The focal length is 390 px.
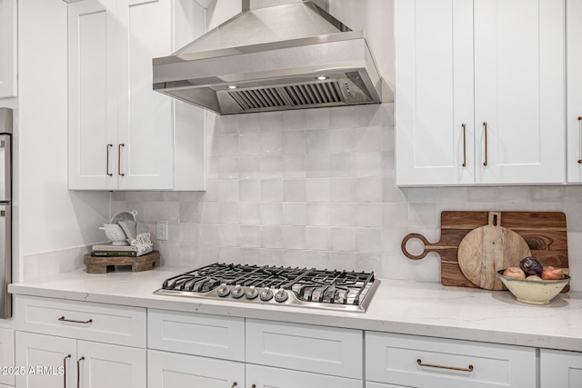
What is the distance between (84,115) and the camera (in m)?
2.20

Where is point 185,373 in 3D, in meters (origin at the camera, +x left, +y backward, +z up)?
(0.44, -1.64, -0.75)

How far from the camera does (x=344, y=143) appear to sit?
2.07 meters

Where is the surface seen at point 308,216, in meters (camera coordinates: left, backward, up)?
(-0.10, -2.13, -0.12)

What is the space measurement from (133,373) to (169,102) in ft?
4.34

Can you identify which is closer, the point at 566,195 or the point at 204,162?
the point at 566,195

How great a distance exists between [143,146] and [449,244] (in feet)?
5.40

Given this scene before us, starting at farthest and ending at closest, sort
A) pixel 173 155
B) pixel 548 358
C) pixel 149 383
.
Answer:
1. pixel 173 155
2. pixel 149 383
3. pixel 548 358

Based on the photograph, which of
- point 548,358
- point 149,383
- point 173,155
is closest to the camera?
point 548,358

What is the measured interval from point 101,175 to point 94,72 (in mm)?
577

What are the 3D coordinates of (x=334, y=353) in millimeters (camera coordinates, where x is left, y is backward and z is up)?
(-158, -1435, -587)

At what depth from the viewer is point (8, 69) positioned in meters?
1.98

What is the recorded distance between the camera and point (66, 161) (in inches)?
88.3

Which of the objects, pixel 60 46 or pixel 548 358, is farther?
pixel 60 46

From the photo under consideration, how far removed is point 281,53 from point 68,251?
1.67 meters

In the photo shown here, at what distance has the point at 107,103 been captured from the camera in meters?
2.16

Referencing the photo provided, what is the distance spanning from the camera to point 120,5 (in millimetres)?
2113

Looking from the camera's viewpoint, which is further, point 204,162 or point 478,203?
point 204,162

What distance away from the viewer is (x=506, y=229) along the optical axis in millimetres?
1786

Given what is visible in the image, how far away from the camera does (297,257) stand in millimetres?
2158

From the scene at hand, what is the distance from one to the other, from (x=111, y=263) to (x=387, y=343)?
1587 mm

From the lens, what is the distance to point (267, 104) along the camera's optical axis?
2.11 metres

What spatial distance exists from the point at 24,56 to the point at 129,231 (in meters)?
1.05
